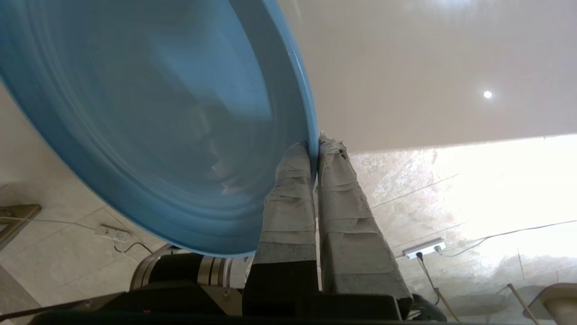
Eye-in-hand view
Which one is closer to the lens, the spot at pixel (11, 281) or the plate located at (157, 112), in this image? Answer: the plate located at (157, 112)
